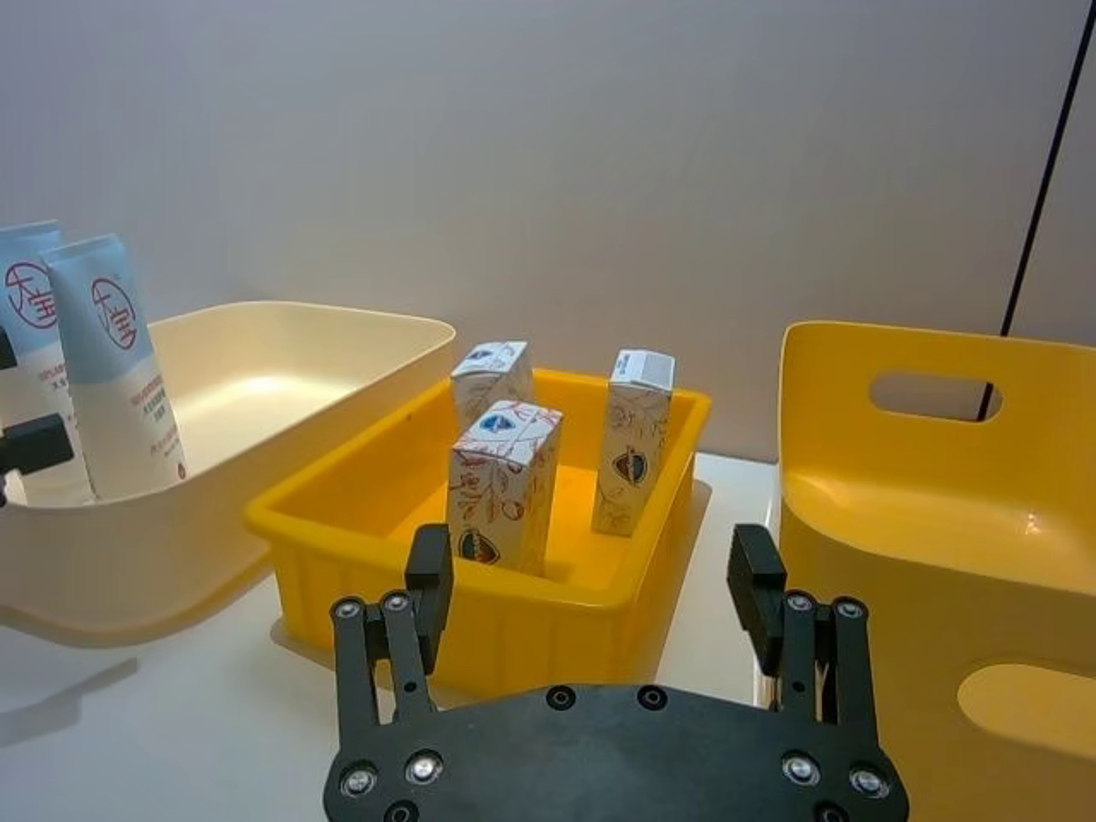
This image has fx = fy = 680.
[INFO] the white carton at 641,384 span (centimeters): 11
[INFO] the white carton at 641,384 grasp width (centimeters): 3
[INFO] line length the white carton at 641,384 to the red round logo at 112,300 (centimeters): 29
